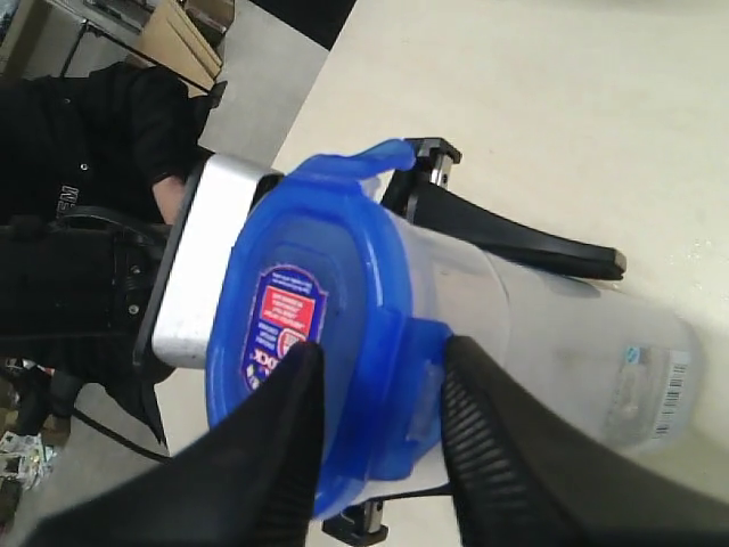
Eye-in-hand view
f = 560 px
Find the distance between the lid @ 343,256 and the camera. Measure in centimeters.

11.9

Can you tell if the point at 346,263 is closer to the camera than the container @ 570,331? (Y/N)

Y.

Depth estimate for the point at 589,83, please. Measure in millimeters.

294

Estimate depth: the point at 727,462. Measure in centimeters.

20.6

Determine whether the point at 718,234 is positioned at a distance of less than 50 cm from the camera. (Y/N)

Y.

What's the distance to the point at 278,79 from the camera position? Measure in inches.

90.2

